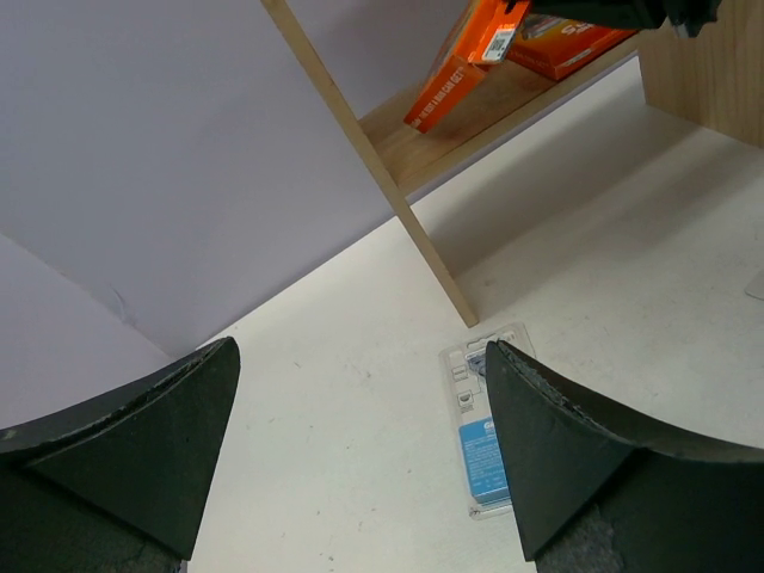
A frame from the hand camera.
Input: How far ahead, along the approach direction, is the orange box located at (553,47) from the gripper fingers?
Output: 340 millimeters in the pointing direction.
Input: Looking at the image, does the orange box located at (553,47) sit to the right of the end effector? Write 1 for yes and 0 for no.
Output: 1
